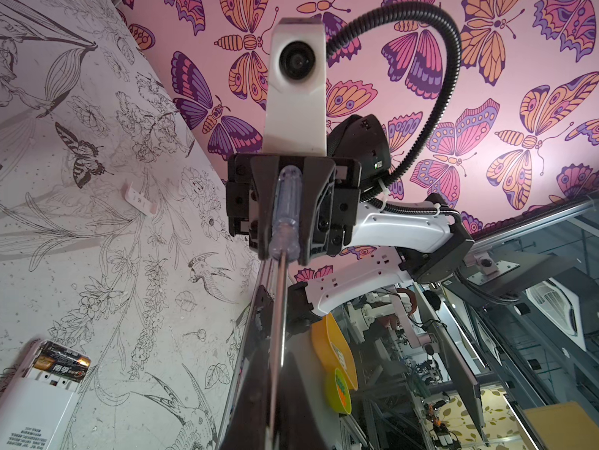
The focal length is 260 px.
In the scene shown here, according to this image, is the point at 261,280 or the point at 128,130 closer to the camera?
the point at 128,130

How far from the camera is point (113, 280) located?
1.012ft

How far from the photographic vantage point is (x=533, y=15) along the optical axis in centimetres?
61.1

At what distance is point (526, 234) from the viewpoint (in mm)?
820

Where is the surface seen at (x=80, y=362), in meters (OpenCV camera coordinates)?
(-0.218, 0.128, 0.234)

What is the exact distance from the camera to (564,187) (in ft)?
2.55

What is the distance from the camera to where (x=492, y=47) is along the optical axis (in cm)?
63.5

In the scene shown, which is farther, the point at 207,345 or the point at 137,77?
the point at 137,77

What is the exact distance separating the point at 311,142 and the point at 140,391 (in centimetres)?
33.2

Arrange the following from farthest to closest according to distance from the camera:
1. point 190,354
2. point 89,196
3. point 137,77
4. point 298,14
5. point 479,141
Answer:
point 479,141 > point 298,14 > point 137,77 > point 190,354 > point 89,196

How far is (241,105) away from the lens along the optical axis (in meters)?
0.69

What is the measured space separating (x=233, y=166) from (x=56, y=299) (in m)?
0.24

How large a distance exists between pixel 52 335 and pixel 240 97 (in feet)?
2.05

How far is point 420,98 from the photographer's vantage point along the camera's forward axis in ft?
2.23

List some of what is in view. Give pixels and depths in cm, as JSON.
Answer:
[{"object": "white remote", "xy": [28, 413], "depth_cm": 18.6}, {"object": "screwdriver", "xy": [287, 203], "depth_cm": 13.6}, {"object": "batteries", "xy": [59, 360], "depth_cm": 21.8}]

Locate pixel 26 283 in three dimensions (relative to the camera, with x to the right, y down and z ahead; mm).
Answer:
(-269, 54, 224)

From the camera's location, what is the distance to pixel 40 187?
26.5 cm

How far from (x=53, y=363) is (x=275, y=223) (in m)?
0.26
